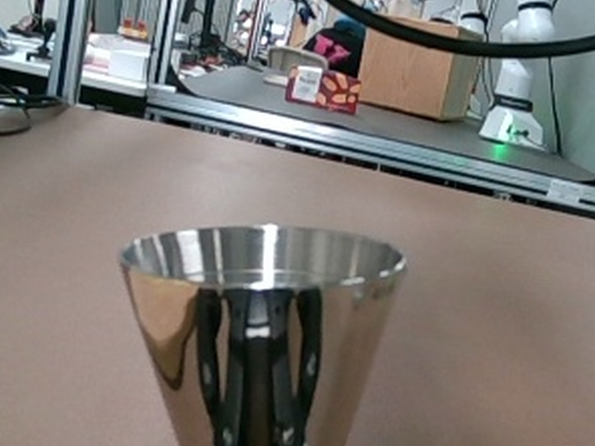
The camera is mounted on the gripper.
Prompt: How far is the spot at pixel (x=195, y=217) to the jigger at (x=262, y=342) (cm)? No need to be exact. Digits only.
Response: 64

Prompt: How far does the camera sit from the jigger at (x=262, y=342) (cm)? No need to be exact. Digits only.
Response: 11

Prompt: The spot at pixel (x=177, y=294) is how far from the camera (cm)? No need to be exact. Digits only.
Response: 11

